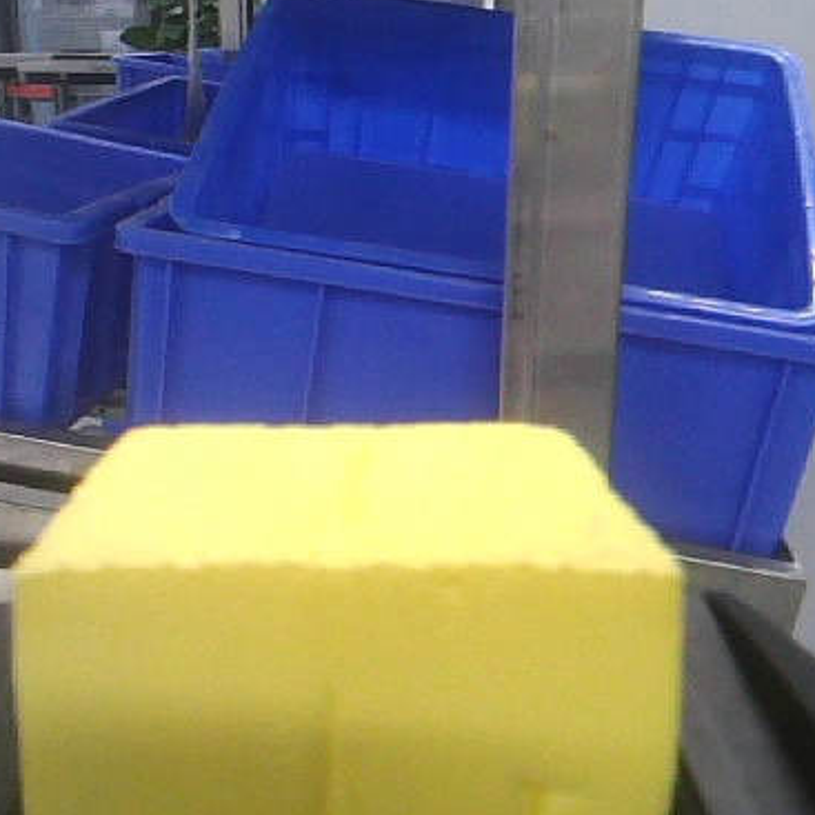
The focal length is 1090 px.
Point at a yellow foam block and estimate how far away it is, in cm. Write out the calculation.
Location: (347, 696)
Edge pixels: (16, 681), (680, 681)
Apparent size = 680 − 16 = 664 px
Real size ≈ 4.8 cm
Depth = focal length × real size / apparent size = 1090 × 4.8 / 664 = 7.9 cm
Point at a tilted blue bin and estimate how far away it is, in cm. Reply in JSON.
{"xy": [365, 121], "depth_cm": 93.0}
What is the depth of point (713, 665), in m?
0.10
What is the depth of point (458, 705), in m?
0.08
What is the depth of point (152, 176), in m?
0.91
